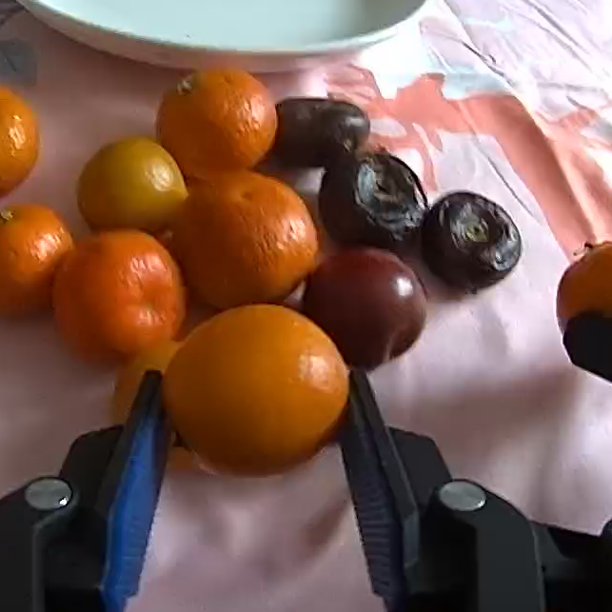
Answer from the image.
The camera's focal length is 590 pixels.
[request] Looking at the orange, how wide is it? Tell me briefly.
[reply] I'd put it at 0.034m.
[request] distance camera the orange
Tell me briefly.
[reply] Roughly 0.100m from the viewpoint.
